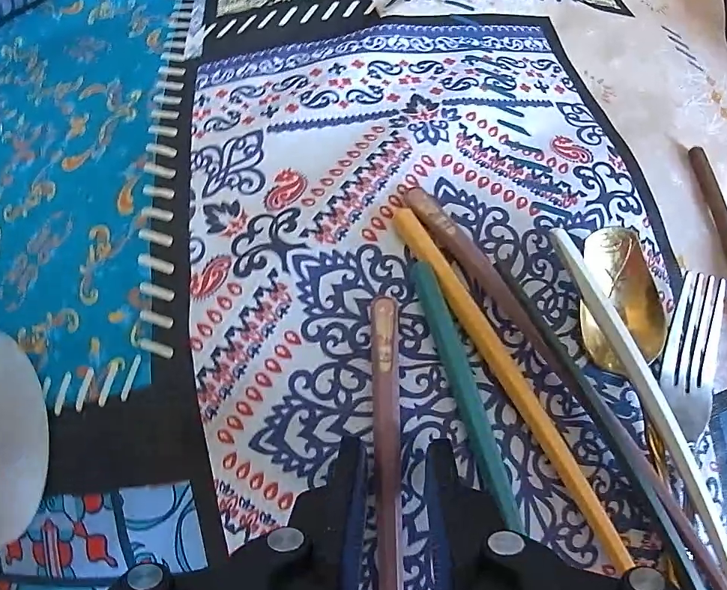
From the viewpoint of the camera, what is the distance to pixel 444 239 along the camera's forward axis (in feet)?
0.467

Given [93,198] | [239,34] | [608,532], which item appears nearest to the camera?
[608,532]

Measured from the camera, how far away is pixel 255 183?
156 mm

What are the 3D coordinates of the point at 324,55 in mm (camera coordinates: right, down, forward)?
(-18, -102, 177)

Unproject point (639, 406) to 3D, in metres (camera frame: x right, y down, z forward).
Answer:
(0.089, 0.034, 0.126)

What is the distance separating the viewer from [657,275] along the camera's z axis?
0.140m

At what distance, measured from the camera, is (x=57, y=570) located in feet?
0.351

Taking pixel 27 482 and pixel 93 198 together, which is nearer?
pixel 27 482

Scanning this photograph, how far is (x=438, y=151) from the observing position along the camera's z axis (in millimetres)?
159

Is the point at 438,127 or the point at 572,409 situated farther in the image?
the point at 438,127

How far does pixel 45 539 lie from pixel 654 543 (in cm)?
20.2

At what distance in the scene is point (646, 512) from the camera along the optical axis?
11.3 centimetres

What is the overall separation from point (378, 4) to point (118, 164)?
0.140 m

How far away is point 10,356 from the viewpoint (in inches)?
5.00

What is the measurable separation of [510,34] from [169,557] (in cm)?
24.9

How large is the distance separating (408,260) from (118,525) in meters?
0.124

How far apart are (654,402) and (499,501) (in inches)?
2.24

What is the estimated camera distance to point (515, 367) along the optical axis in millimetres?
128

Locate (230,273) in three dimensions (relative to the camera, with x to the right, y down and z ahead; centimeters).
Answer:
(-4.2, -0.7, 14.2)

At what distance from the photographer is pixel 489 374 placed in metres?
0.131

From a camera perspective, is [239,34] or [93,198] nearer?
[93,198]

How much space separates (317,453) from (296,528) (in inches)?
1.66

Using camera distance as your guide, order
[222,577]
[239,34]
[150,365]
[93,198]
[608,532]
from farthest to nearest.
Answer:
1. [239,34]
2. [93,198]
3. [150,365]
4. [608,532]
5. [222,577]
